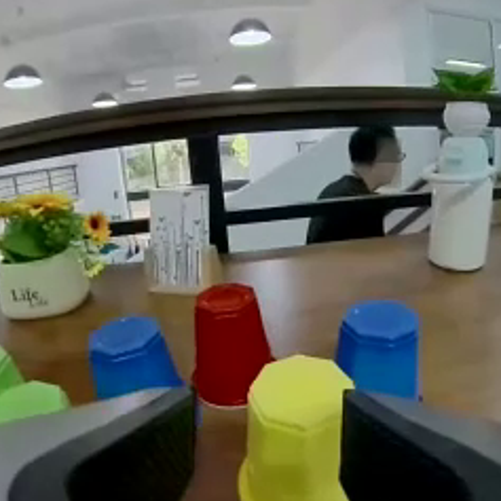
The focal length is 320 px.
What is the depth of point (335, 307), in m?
0.355
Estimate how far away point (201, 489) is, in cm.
15.7
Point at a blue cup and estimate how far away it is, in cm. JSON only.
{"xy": [127, 351], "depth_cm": 17.4}
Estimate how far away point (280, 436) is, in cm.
12.0
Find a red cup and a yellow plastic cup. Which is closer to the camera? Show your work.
Red cup: at (231, 332), depth: about 21.8 cm
Yellow plastic cup: at (292, 495), depth: about 12.4 cm
Depths: 12.4 < 21.8
Answer: yellow plastic cup
